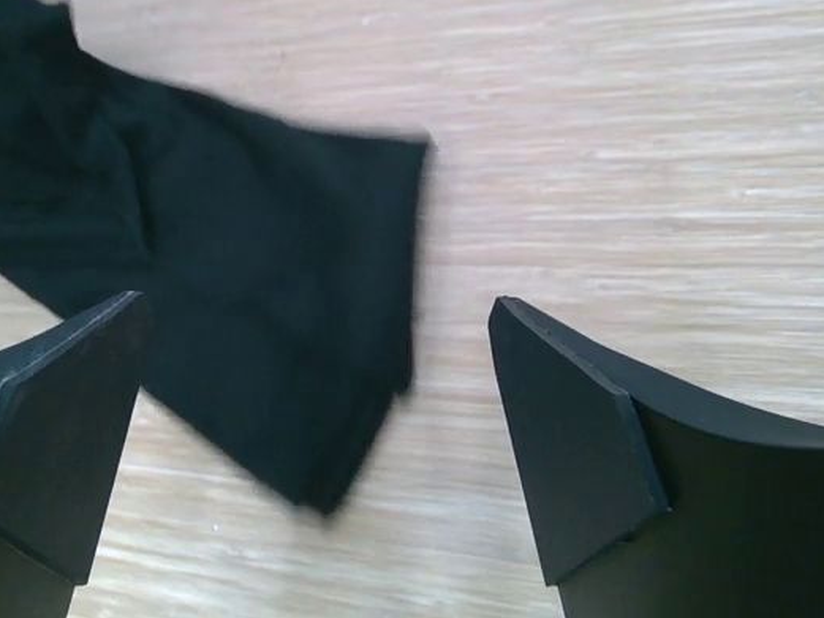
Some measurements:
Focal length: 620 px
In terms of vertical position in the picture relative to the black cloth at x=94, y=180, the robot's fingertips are further down.
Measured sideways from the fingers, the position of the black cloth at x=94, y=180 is 13.3cm left.
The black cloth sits 35.8cm from the camera.
